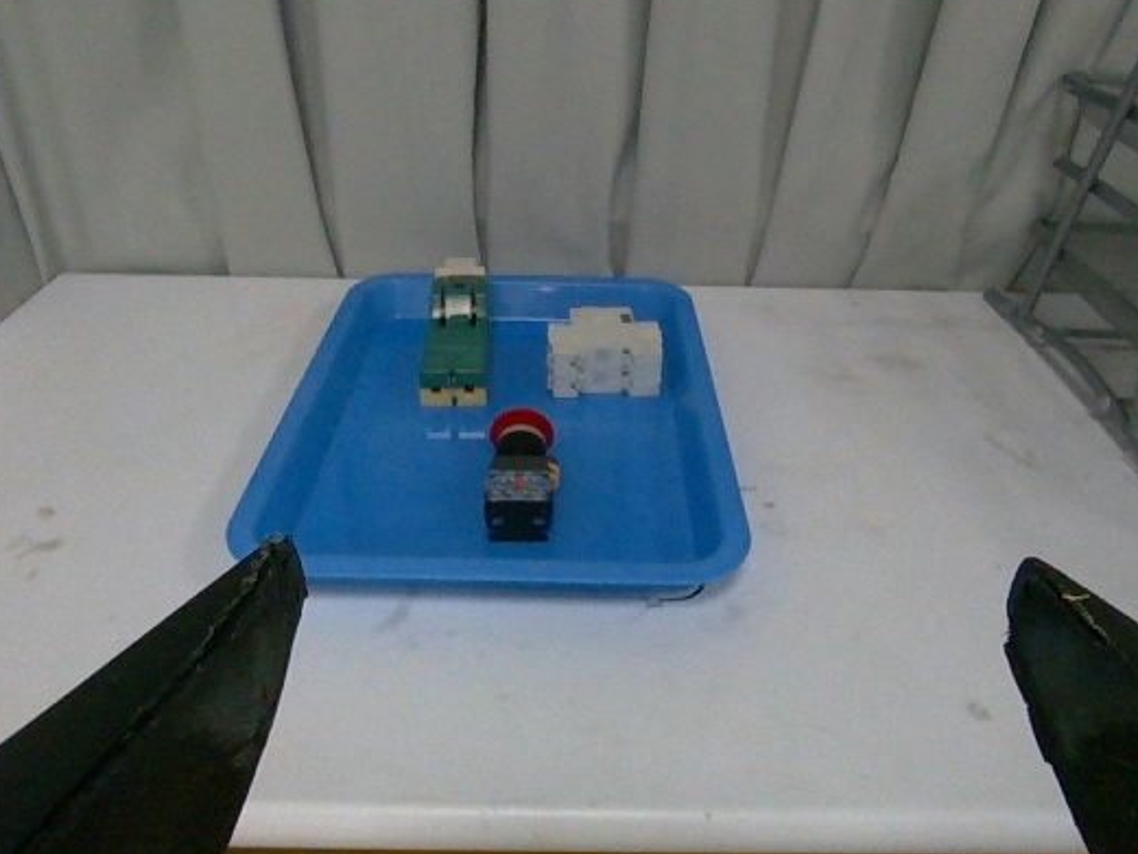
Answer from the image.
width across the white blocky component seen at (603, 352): 7.5 centimetres
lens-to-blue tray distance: 52.4 centimetres
